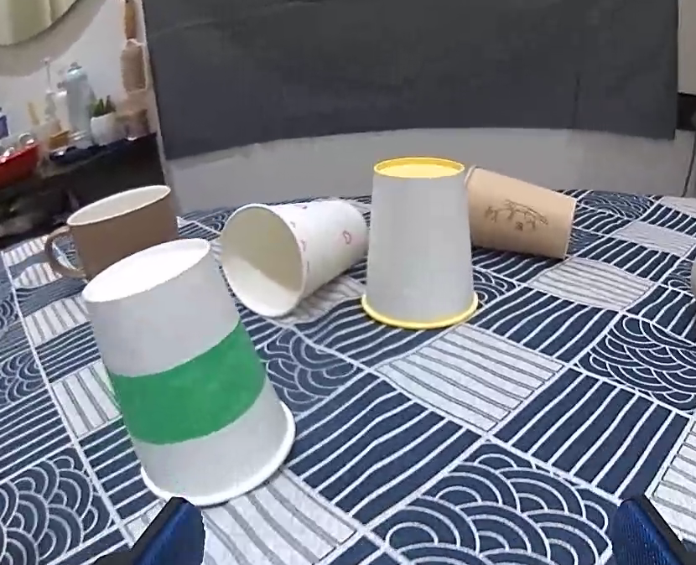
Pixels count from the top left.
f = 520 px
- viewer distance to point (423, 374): 26.5 cm
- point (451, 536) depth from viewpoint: 16.8 cm
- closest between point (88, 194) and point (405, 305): point (405, 305)
